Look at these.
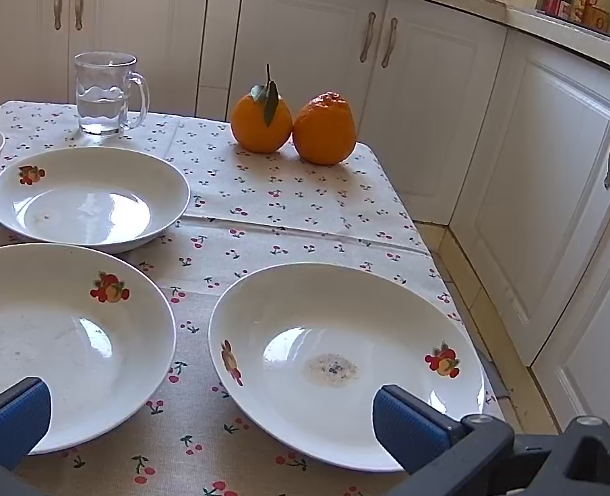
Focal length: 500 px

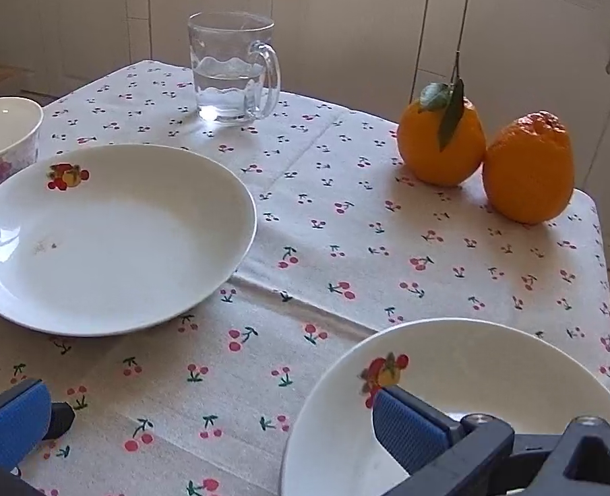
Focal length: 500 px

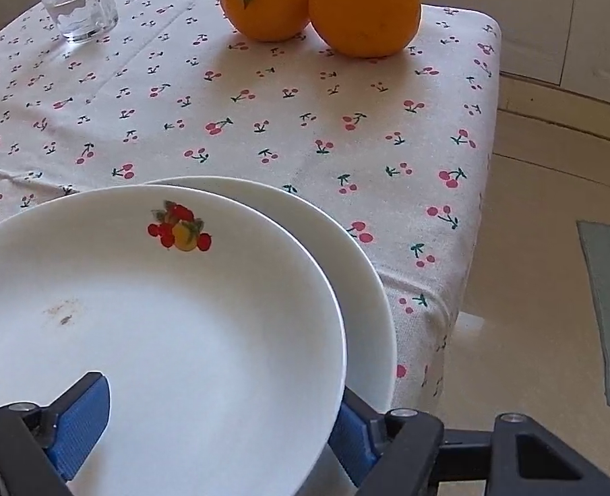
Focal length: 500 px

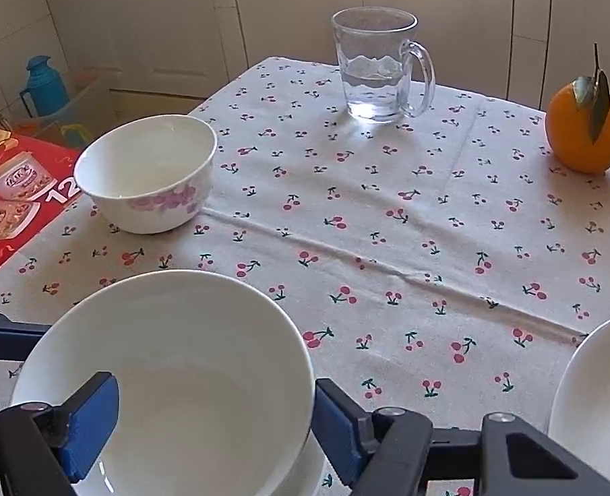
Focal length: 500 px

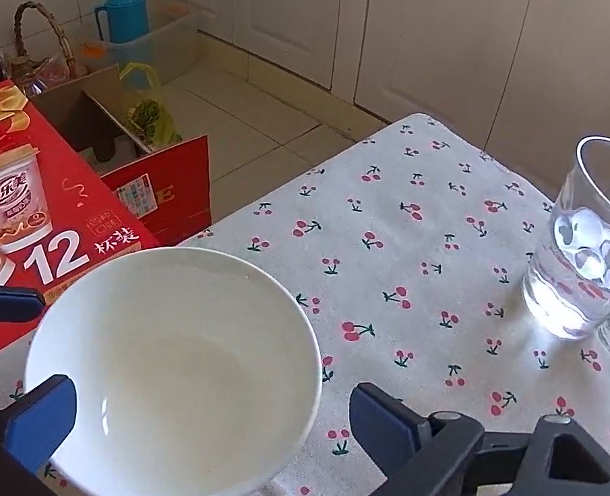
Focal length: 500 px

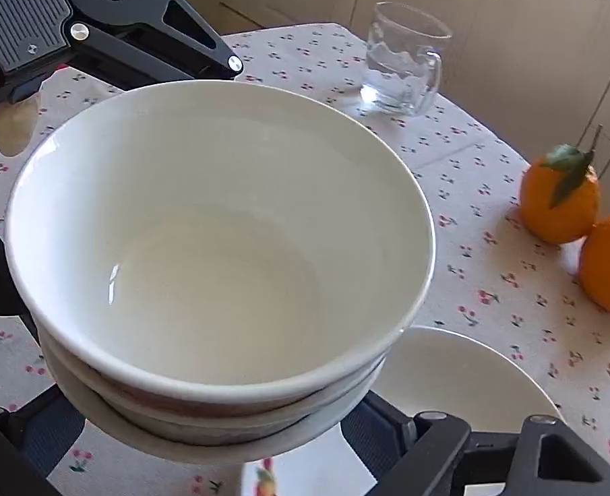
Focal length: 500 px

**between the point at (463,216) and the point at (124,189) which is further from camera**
the point at (463,216)

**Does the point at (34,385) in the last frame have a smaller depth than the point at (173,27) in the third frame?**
yes

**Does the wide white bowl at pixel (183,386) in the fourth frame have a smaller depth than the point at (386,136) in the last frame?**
yes

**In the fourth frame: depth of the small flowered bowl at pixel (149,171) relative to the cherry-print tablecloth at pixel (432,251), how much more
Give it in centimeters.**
roughly 5.6 centimeters

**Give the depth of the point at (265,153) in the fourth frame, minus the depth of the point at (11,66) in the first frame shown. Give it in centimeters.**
-73.8 centimeters

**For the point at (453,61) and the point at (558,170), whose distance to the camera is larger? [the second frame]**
the point at (453,61)

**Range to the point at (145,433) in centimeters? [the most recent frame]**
roughly 10.0 centimeters

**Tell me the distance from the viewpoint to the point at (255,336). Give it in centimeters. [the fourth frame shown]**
roughly 16.1 centimeters

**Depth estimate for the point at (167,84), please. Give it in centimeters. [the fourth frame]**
roughly 160.8 centimeters

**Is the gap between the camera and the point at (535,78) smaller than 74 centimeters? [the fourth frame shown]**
no

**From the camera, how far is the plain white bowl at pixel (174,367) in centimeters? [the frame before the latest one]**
roughly 19.7 centimeters

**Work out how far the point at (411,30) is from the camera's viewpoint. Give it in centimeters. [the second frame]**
roughly 104.2 centimeters

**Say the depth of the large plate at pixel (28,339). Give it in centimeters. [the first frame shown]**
roughly 27.8 centimeters

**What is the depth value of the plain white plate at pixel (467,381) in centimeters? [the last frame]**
roughly 26.2 centimeters

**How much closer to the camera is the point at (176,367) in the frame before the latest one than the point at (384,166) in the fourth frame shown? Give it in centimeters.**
22.1 centimeters

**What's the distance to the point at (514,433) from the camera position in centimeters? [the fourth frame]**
roughly 8.8 centimeters

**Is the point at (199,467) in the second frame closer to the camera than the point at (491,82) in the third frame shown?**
yes

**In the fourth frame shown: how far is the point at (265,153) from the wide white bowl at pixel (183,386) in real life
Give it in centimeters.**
roughly 30.2 centimeters

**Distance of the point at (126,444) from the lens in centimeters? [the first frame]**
roughly 24.2 centimeters

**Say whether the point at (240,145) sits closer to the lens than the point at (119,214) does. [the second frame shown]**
no

